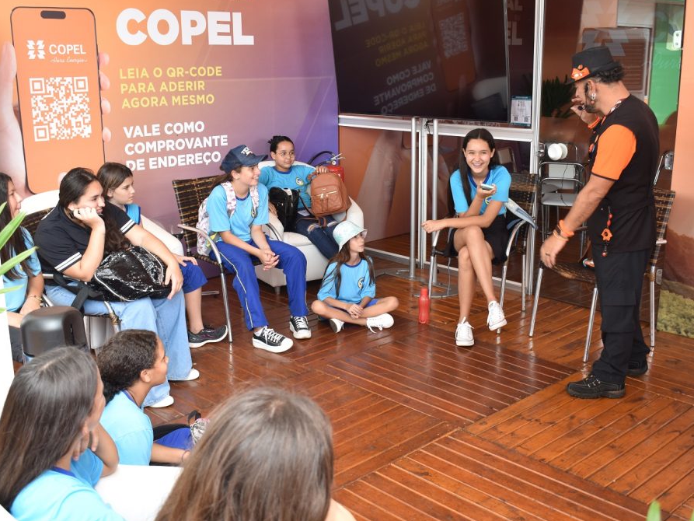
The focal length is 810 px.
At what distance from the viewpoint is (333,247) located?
6.28 metres

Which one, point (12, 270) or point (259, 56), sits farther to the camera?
point (259, 56)

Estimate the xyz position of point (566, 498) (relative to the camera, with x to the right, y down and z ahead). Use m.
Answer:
(0.90, 0.98, 3.33)

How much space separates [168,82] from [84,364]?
4.67 meters

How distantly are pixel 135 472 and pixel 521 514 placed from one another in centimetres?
157

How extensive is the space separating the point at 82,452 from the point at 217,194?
11.4ft

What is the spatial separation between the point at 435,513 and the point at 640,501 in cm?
85

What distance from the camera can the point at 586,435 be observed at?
3.91m

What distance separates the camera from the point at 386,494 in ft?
11.0

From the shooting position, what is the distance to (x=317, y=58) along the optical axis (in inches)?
288

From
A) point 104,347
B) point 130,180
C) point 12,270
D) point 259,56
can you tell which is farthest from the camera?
point 259,56

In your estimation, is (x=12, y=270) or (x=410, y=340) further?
(x=410, y=340)

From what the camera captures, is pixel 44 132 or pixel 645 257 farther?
pixel 44 132

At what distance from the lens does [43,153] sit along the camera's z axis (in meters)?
5.70

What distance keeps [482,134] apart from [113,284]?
8.68 ft

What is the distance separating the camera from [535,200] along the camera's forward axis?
5.81m

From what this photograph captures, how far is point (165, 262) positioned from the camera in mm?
4651

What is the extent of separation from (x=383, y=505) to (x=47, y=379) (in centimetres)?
175

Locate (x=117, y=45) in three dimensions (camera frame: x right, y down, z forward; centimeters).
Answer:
(-171, -161, 600)

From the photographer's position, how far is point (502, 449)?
376 centimetres

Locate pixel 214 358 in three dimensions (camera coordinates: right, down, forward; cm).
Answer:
(-83, 61, 506)

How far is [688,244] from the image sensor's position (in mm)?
5281

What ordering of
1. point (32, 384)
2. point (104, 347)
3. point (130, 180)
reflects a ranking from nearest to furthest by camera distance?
1. point (32, 384)
2. point (104, 347)
3. point (130, 180)
